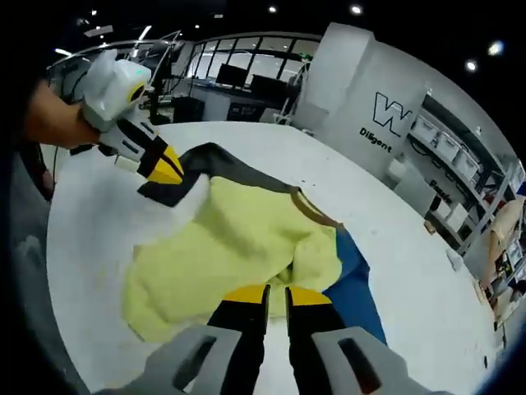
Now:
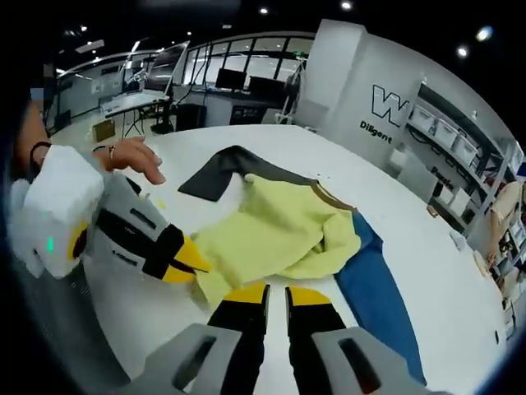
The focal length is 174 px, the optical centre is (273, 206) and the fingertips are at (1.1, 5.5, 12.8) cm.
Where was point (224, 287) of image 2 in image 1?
[160, 324]
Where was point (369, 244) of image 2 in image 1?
[352, 272]
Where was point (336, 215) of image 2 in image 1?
[316, 232]
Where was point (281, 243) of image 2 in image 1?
[238, 265]
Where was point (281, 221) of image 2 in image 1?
[243, 237]
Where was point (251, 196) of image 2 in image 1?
[209, 203]
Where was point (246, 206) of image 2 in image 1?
[203, 215]
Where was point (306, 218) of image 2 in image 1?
[276, 235]
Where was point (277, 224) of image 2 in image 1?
[237, 240]
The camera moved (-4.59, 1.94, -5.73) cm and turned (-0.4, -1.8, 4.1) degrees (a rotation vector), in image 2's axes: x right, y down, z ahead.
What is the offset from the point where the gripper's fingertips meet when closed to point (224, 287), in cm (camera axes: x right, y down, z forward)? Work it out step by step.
Match in image 1: (160, 324)
Lens distortion: too large to triangulate
Depth by eye ~ 17.8 cm
Right of the camera ~ -5.5 cm
Down from the camera ~ 9.3 cm
Offset = (right, down, depth) - fingertips = (-5.5, 9.3, 17.8) - (1.1, 5.5, 12.8) = (-6.6, 3.8, 5.0) cm
Between the fingers? no
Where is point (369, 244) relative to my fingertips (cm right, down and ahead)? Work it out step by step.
Match in image 1: (352, 272)
Lens distortion: significant, but it mostly cancels in the depth
Without the rotation = (352, 272) rotated by (0.4, 1.8, -4.1) degrees = (363, 266)
Shift in y = 266 - 244 = 22 px
Pixels from centre = 266 - 206 = 60 px
Depth = (focal length * move down - pixels from centre * move ahead) / shift = (174 * 1.94 - 60 * (-5.73)) / 22 = (337.56 - (-343.8)) / 22 = 681.36 / 22 = 31.0 cm
Right of the camera ~ 19.7 cm
Down from the camera ~ 7.9 cm
Offset = (right, down, depth) - fingertips = (19.7, 7.9, 31.0) - (1.1, 5.5, 12.8) = (18.6, 2.4, 18.2) cm
Between the fingers? no
